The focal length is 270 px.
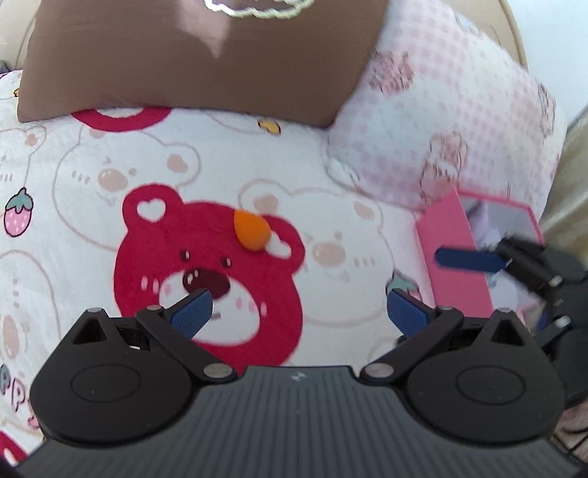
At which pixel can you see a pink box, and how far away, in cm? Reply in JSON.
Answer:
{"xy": [449, 229], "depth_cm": 36.1}

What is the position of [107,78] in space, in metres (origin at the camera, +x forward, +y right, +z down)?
(0.298, -0.290, -0.227)

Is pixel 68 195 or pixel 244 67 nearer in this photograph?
pixel 68 195

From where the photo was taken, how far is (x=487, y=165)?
432 millimetres

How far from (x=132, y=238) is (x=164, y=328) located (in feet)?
0.839

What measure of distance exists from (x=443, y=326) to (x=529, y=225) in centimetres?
57.0

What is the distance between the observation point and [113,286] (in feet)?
0.810

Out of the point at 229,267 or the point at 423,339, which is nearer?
the point at 423,339

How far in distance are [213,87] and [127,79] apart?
0.141 meters

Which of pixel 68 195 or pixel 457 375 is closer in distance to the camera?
pixel 457 375

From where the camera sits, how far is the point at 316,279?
33.8cm

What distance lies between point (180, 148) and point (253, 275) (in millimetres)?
211

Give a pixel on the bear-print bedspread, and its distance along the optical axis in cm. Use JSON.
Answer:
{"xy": [92, 173], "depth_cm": 29.6}

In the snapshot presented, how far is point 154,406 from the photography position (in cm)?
4.4

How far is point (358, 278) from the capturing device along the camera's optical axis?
0.358 m

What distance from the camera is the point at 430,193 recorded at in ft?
1.428

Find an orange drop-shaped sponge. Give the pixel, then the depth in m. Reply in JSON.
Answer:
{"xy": [251, 230], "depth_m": 0.309}

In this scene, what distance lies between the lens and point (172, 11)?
10.18 inches

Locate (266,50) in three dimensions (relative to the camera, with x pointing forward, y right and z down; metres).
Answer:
(0.328, -0.044, -0.248)

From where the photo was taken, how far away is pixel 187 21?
0.898 feet
